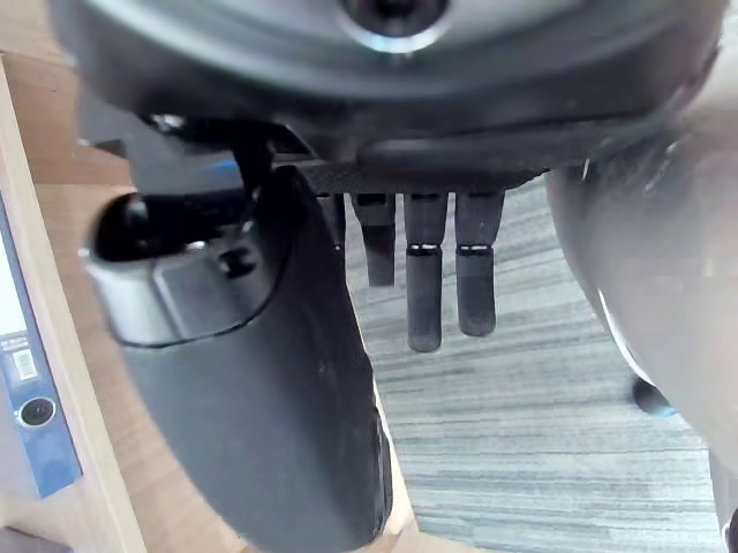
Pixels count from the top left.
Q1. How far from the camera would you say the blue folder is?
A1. 11.6 in

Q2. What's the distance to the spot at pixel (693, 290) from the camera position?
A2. 3.0 in

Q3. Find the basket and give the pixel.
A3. Can't see any basket

